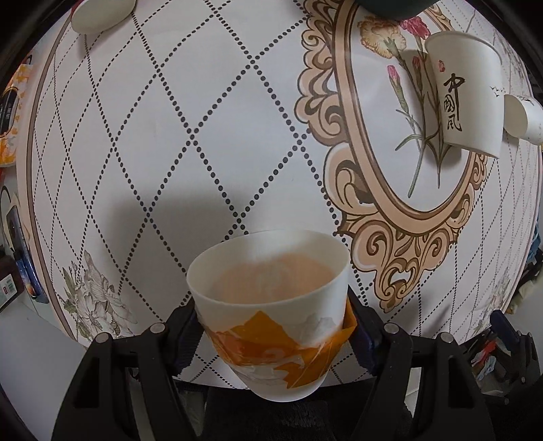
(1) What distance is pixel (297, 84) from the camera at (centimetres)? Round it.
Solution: Around 11 cm.
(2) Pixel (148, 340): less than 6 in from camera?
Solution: Yes.
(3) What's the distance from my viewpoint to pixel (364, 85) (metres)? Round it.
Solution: Around 0.11 m.
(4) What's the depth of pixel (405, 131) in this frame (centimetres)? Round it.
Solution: Around 12 cm.
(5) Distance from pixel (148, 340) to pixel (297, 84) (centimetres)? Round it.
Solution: Around 16 cm.
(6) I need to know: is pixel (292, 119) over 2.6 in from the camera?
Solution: Yes.
